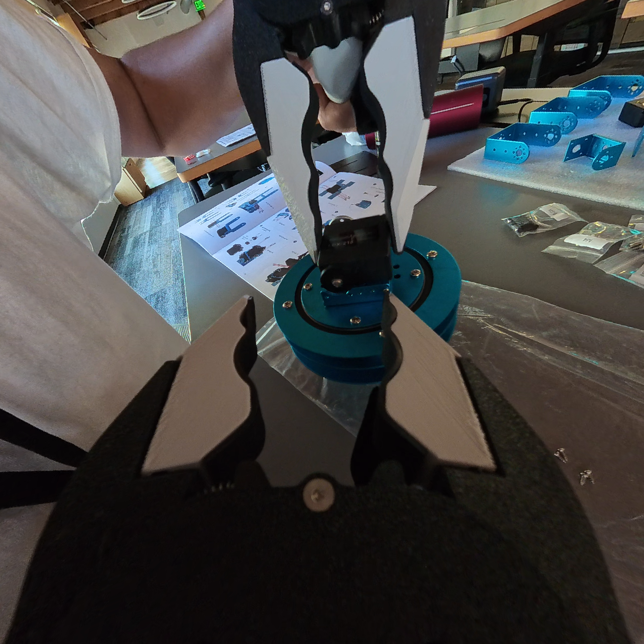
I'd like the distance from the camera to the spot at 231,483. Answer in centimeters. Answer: The depth of the spot at 231,483 is 6.9 cm.
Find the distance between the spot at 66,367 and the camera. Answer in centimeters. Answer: Relative to the camera, the spot at 66,367 sits at a depth of 16.8 cm.
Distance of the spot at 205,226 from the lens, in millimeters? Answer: From the lens, the spot at 205,226 is about 487 mm away.
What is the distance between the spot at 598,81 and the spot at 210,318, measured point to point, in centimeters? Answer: Going straight from the spot at 598,81 to the spot at 210,318 covers 66.7 cm.
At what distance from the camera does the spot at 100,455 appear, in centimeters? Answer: In camera coordinates, the spot at 100,455 has a depth of 6.2 cm.
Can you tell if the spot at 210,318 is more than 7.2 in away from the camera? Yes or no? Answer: Yes
